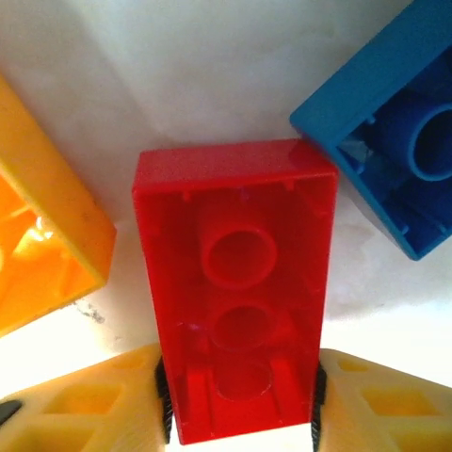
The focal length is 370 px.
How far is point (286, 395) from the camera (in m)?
0.078
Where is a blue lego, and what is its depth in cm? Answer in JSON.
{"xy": [443, 105], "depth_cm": 5.8}
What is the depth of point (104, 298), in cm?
8.8
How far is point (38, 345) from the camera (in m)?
0.091
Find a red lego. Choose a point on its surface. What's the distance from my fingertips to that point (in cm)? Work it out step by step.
Where the fingertips would meet: pixel (241, 364), depth ≈ 9.4 cm
Red lego: pixel (235, 217), depth ≈ 5.8 cm
Forward = object depth - fingertip depth = 5.8 - 9.4 = -3.6 cm
Right of the fingertips ≈ -0.1 cm
Down from the fingertips ≈ -3.6 cm
Straight-line distance = √(forward² + right² + down²) = √((-3.6)² + (-0.1)² + (-3.6)²) = 5.1 cm
